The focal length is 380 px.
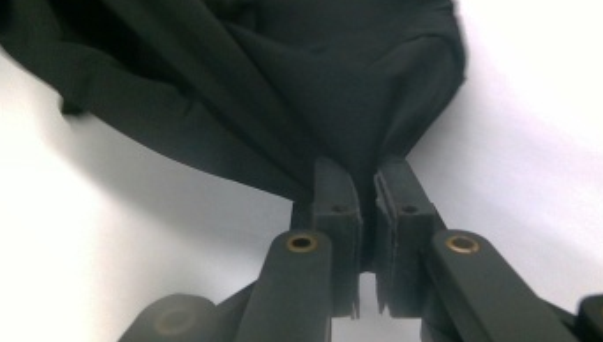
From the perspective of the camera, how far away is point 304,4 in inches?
7.50

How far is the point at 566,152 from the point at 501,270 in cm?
12.8

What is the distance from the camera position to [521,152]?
0.530ft

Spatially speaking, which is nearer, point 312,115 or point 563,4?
point 312,115

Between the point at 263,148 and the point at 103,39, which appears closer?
the point at 263,148

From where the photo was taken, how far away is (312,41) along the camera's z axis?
0.185 m

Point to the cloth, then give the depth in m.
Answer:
(242, 53), 0.152 m

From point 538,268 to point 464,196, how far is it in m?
0.038

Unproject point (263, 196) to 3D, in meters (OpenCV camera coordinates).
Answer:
(-0.017, 0.012, 0.177)

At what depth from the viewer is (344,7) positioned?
0.185 m

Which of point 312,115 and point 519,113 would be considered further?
point 519,113

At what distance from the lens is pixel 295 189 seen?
5.28 inches

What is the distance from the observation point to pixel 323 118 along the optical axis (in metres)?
0.134

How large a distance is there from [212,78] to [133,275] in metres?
0.091

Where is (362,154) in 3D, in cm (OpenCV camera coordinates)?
(2.0, -0.5, 12.2)

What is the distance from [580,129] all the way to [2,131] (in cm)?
31.7

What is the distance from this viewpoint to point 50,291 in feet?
0.570

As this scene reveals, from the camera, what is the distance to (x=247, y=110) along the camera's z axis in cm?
14.6
